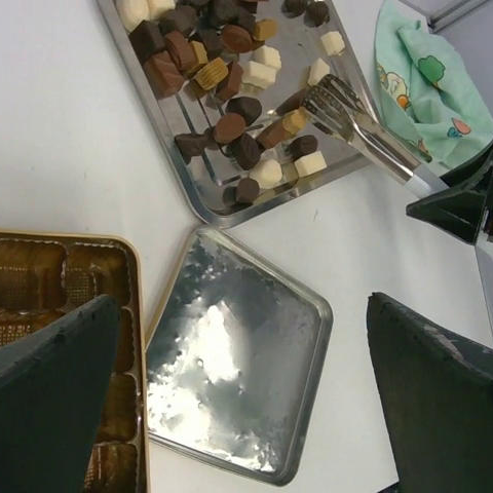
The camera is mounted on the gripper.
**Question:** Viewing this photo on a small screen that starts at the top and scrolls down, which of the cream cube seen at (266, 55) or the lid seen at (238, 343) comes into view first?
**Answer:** The cream cube

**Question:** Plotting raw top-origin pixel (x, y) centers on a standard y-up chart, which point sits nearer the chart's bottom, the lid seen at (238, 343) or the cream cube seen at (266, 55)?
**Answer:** The cream cube

